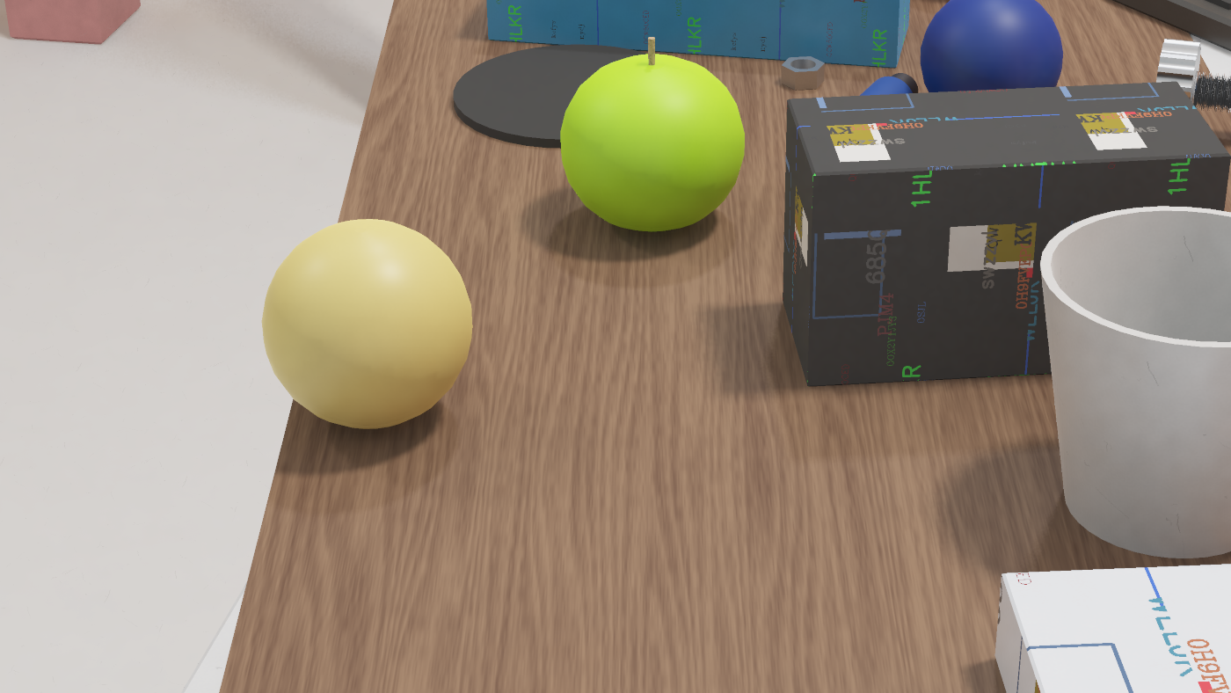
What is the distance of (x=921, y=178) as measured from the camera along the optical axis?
73.3cm

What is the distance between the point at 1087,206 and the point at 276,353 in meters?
0.261

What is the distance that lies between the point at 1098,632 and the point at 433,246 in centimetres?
24.9

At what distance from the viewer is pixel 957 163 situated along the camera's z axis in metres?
0.734

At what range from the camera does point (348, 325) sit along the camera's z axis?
2.325ft

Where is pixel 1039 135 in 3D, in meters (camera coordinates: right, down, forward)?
(0.137, -0.068, 0.751)

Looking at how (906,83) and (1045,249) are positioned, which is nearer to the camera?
(1045,249)

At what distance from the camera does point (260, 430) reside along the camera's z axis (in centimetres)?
191.0

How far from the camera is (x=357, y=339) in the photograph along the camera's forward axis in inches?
27.91

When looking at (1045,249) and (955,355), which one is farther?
(955,355)

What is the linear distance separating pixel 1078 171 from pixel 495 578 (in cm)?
22.7

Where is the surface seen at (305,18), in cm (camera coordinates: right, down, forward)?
(-36.0, -38.1, 270.3)

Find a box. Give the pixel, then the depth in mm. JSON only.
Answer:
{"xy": [965, 216], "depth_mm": 741}

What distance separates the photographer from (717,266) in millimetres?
845

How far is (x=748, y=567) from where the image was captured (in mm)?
680

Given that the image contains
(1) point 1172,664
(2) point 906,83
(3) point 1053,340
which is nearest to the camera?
(1) point 1172,664

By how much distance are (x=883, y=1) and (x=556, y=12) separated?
144 mm

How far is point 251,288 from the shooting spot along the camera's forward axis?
2.126 metres
